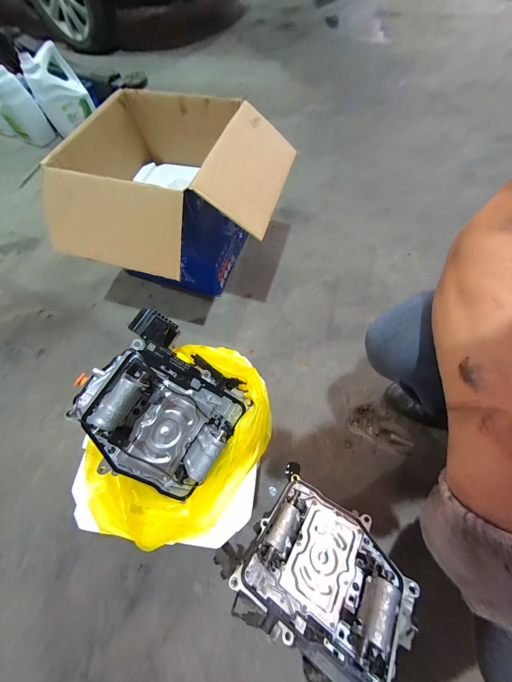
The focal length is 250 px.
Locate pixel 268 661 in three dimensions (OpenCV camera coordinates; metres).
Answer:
(0.023, 0.587, 0.457)

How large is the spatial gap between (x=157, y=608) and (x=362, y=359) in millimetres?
706

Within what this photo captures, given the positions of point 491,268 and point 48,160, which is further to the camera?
point 48,160

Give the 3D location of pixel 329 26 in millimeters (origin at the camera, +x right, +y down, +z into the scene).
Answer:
(507, -2176, 1728)

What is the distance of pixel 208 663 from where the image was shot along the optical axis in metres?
0.452

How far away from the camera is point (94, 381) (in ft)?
1.304

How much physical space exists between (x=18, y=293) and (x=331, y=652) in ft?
3.961

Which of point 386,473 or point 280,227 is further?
point 280,227

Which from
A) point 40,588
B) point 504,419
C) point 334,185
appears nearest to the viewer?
point 504,419

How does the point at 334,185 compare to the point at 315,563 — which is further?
the point at 334,185

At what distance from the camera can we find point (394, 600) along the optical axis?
1.060ft

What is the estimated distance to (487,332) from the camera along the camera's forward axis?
0.194 metres

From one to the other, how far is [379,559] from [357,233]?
0.884 meters

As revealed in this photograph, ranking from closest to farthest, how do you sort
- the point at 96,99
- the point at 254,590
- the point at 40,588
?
the point at 254,590 → the point at 40,588 → the point at 96,99

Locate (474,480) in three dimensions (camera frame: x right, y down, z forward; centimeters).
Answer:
(14.9, 9.6, 17.1)

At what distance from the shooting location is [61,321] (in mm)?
820

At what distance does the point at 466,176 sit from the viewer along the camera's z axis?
3.377 feet

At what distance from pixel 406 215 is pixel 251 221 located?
0.694 metres

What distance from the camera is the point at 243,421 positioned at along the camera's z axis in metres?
0.427

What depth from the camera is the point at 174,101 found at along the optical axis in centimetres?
63.9

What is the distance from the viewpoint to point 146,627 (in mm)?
480

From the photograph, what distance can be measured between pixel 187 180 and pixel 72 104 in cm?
91.3

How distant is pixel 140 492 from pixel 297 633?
30.3cm
